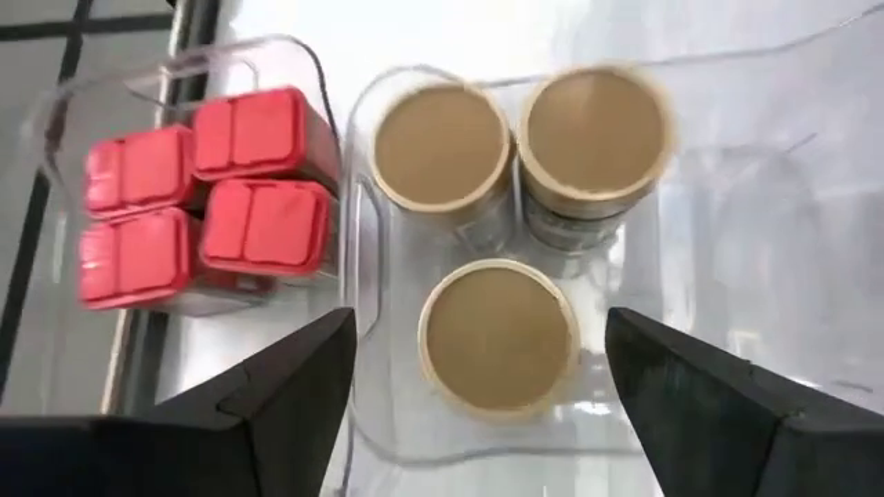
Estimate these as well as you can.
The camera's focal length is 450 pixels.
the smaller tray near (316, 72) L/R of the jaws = left
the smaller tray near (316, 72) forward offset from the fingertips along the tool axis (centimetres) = 26.2
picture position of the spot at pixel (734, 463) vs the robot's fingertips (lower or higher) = lower
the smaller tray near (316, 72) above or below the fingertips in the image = above
